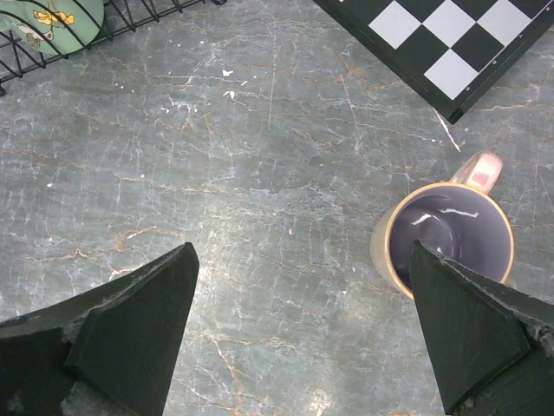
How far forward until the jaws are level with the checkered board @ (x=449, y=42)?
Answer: Something like 25.8 centimetres.
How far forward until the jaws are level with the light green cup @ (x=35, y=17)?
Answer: Something like 27.6 centimetres.
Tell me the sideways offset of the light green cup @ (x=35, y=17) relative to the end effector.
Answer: Just about 25.1 centimetres to the left.
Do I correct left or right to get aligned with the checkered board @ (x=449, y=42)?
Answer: Right, judging by the image.
